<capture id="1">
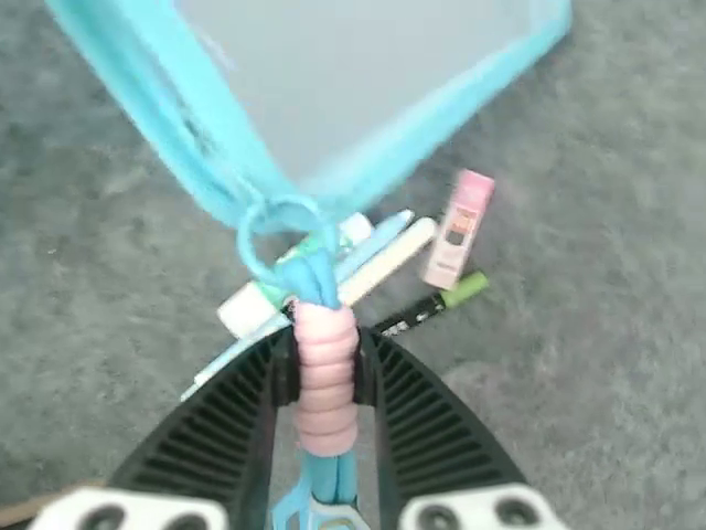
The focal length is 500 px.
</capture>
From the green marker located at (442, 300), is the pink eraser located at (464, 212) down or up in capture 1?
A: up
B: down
A: up
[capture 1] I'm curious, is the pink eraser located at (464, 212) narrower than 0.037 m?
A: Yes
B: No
A: Yes
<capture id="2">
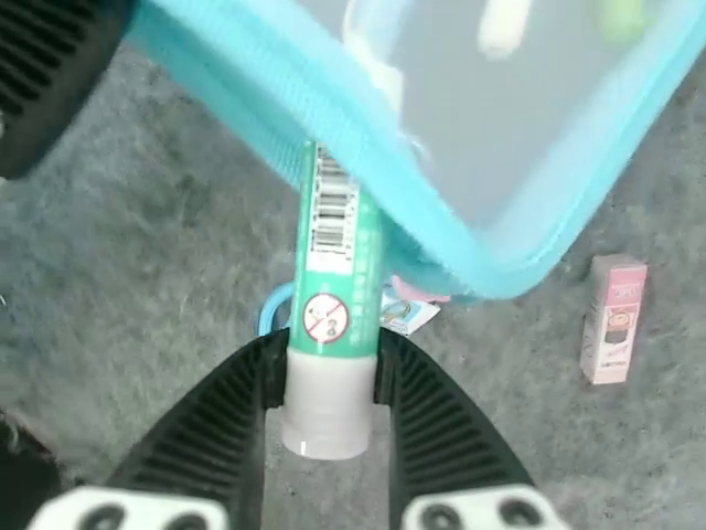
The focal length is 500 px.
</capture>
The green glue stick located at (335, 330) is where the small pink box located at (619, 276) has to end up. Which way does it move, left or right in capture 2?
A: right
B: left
B: left
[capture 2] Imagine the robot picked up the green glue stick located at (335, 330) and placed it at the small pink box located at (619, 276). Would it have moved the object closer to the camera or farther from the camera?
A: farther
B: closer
A: farther
